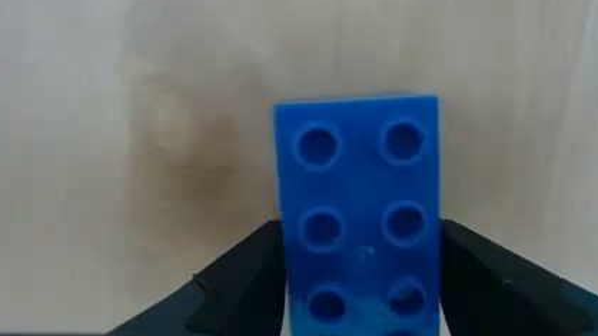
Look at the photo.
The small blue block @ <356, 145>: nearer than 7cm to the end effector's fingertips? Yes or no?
yes
